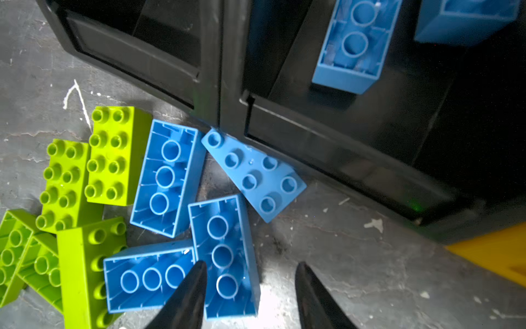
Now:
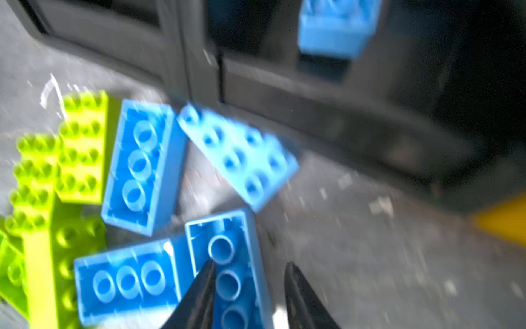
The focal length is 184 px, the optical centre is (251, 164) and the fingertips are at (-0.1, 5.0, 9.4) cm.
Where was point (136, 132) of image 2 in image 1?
[163, 148]
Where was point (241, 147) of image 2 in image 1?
[258, 169]
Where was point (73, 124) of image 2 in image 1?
[102, 134]
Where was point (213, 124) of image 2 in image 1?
[234, 147]
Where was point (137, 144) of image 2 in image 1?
[164, 158]
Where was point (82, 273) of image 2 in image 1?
[110, 268]
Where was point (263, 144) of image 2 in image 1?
[278, 168]
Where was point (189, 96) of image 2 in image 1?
[217, 126]
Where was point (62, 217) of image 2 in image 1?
[87, 216]
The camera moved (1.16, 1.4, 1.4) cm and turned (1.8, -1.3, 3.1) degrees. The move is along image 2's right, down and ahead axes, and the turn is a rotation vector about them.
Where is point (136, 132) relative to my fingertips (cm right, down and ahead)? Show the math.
Same point in image 1: (163, 148)
Lens distortion: small
Corrected for the turn = (163, 148) rotated by (-1.8, 1.3, -3.1) degrees = (168, 159)
Parallax in x = 168 - 136 = 32 px
Pixels from centre = 168 - 251 = -83 px
Depth = (focal length * move right - pixels from centre * move ahead) / parallax = (184 * 1.16 - (-83) * 1.4) / 32 = (213.44 - (-116.2)) / 32 = 329.64 / 32 = 10.3 cm
Right of the camera = (x - centre x) * depth / focal length = (136 - 251) * 10.3 / 184 = -6.4 cm
Down from the camera = (y - centre y) * depth / focal length = (132 - 164) * 10.3 / 184 = -1.8 cm
Offset = (right, down, depth) - fingertips = (-6.4, -1.8, 10.3) - (-0.1, 5.0, 9.4) = (-6.3, -6.8, 0.9) cm
Between the fingers? no
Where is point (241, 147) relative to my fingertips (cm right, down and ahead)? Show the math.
Same point in image 1: (258, 169)
Lens distortion: small
Corrected for the turn = (258, 169) rotated by (-1.8, 1.3, -3.1) degrees = (263, 174)
Parallax in y = 174 - 147 = 27 px
Pixels from centre = 174 - 164 = 10 px
Depth = (focal length * move down - pixels from centre * move ahead) / parallax = (184 * 1.4 - 10 * 1.4) / 27 = (257.6 - 14) / 27 = 243.6 / 27 = 9.0 cm
Right of the camera = (x - centre x) * depth / focal length = (241 - 251) * 9.0 / 184 = -0.5 cm
Down from the camera = (y - centre y) * depth / focal length = (147 - 164) * 9.0 / 184 = -0.8 cm
Offset = (right, down, depth) - fingertips = (-0.5, -0.8, 9.0) - (-0.1, 5.0, 9.4) = (-0.4, -5.8, -0.4) cm
Between the fingers? no
